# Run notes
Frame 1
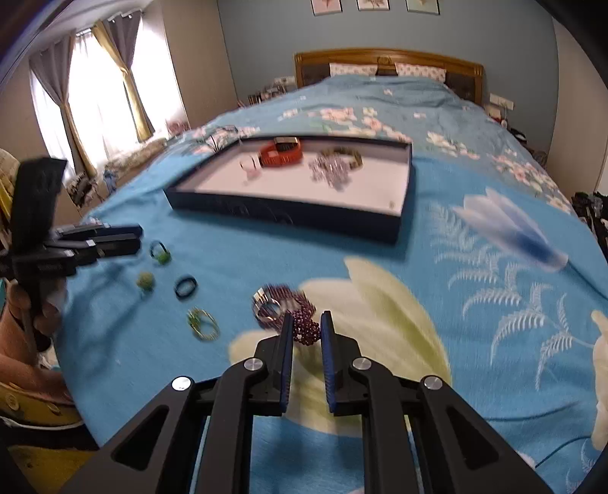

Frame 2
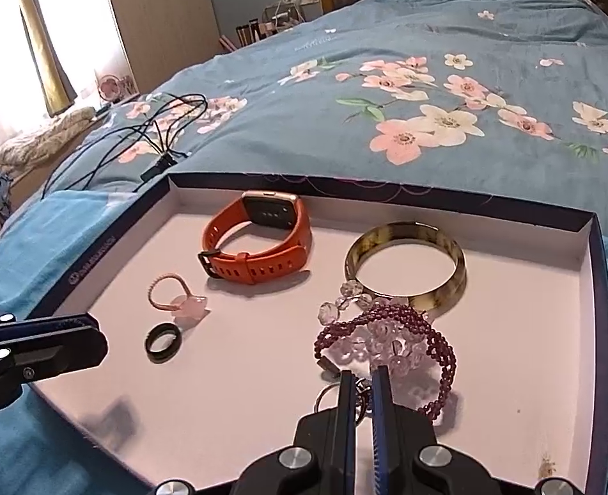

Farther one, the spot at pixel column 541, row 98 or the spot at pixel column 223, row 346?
The spot at pixel column 541, row 98.
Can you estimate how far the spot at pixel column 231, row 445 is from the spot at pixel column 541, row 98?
72.1 centimetres.
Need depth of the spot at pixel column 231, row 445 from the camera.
14.8 centimetres.
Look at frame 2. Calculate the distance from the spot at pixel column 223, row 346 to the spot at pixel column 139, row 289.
9.0 centimetres.
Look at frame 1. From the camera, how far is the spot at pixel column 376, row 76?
144.0 centimetres.
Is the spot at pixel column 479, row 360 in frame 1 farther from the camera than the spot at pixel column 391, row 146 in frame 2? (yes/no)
No.
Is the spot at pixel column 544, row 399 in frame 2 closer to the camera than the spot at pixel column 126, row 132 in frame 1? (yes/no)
Yes.
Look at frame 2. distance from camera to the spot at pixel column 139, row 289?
24.4 centimetres.
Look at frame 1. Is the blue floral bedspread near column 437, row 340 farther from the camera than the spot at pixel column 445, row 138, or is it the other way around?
The spot at pixel column 445, row 138.
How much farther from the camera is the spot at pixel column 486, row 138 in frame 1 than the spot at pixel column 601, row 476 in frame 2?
55.8 centimetres.
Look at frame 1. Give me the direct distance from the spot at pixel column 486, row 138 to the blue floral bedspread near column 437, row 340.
100.9 centimetres.
